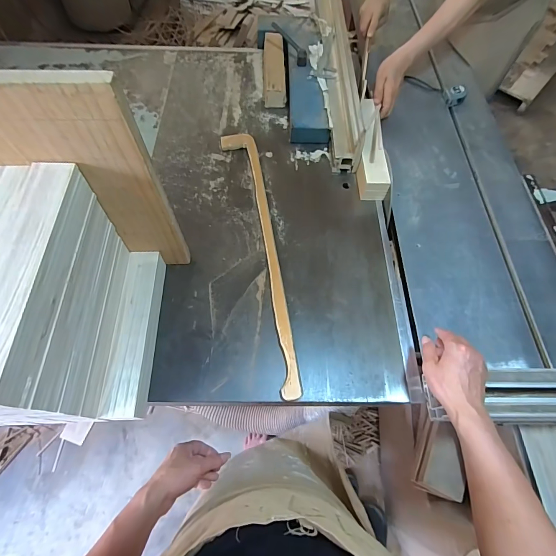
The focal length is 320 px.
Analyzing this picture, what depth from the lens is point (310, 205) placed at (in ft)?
2.615

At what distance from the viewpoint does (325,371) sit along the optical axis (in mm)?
607

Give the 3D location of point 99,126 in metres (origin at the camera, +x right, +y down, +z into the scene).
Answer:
(-0.218, -0.185, 0.392)

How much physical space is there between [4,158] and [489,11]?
1361mm

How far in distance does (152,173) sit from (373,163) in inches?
20.85

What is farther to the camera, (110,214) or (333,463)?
(333,463)

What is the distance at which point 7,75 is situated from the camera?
1.133ft

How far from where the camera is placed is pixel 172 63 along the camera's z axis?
1.057 metres

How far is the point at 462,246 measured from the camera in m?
0.741

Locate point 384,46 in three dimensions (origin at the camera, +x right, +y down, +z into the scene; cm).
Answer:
(39.0, -84.8, 117.7)

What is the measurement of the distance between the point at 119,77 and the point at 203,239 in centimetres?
69.8

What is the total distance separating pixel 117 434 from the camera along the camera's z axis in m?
1.337

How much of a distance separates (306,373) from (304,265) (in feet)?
0.763

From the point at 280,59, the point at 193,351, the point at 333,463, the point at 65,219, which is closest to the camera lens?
the point at 65,219

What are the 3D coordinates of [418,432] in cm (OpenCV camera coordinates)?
(39.7, 43.5, 90.7)

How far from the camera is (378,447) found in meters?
1.326

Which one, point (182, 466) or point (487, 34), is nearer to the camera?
point (182, 466)

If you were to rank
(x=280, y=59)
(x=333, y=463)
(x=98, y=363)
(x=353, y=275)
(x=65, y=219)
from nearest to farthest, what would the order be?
(x=65, y=219), (x=98, y=363), (x=353, y=275), (x=333, y=463), (x=280, y=59)

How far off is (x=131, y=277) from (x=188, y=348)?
0.578 feet

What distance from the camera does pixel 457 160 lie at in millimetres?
879

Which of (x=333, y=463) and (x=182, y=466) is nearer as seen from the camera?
(x=182, y=466)

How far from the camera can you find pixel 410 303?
2.216ft

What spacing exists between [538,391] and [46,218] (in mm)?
822
